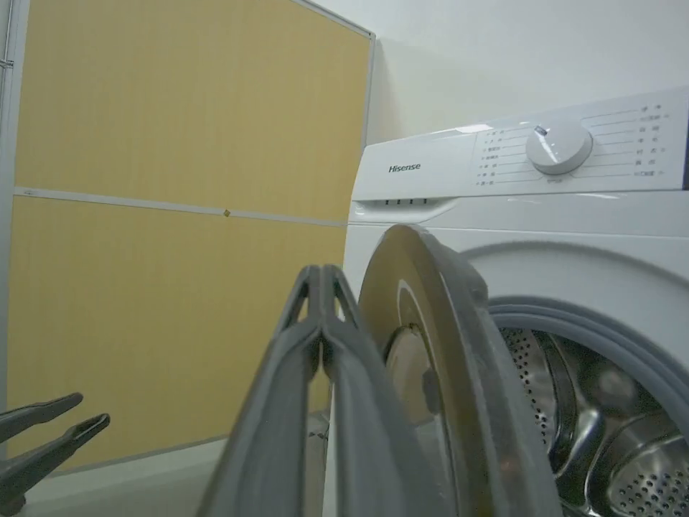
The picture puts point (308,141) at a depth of 115.9 centimeters.
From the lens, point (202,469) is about 102.8 centimeters away.
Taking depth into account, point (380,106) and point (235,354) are 97.0 centimeters apart.
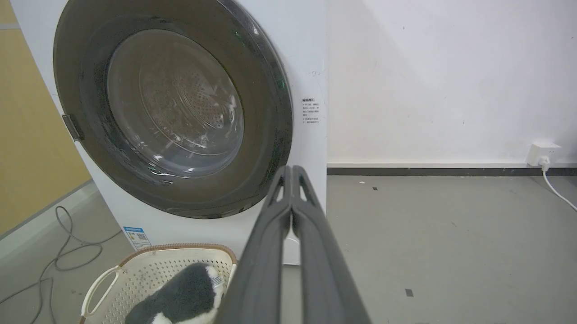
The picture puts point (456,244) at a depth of 66.1 centimeters.
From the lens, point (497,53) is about 71.6 centimeters away.
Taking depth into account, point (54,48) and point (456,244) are 109.1 centimeters apart.
